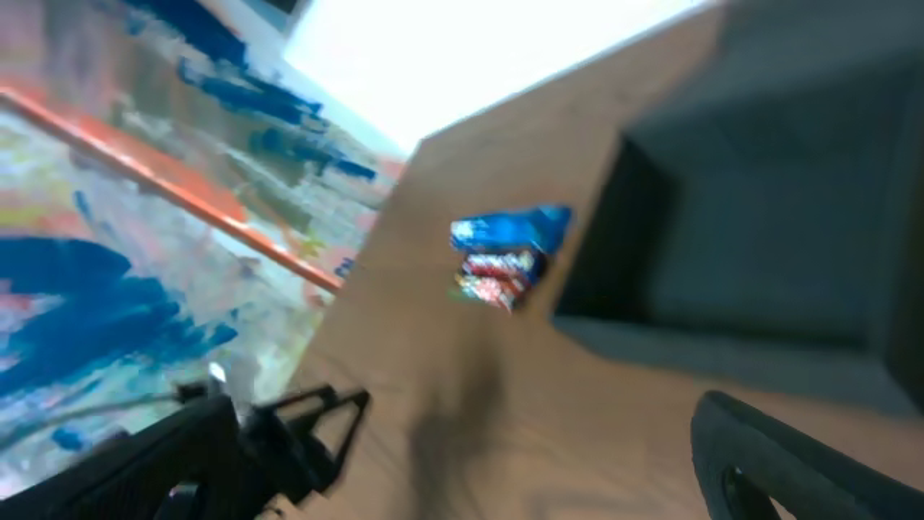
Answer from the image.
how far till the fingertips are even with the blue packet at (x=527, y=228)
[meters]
about 0.407 m
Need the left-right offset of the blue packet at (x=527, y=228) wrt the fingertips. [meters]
0.073 m to the right
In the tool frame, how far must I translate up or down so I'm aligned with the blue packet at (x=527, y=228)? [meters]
0.112 m down
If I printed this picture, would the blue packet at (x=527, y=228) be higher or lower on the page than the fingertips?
higher
